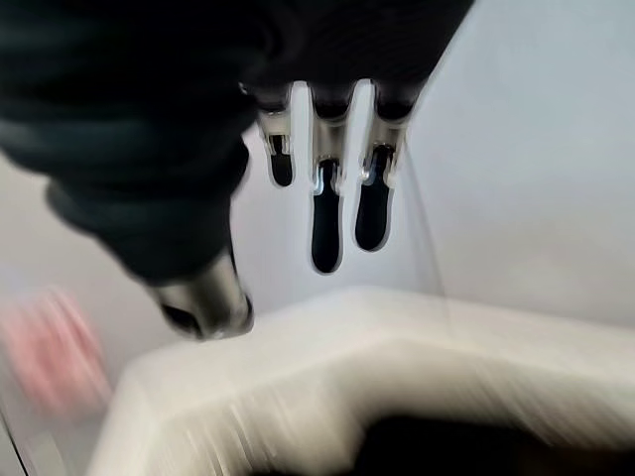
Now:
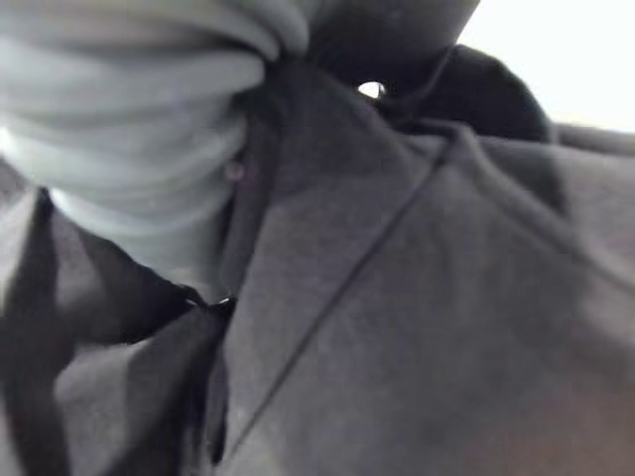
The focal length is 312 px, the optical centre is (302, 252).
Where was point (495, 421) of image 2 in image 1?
out of view
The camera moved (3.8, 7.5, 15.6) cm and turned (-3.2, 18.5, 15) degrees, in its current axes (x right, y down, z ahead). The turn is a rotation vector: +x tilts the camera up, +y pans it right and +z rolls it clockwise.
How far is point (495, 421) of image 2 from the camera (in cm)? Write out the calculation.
Match in image 1: out of view, so can't triangulate
Estimated depth ≈ 4.9 cm
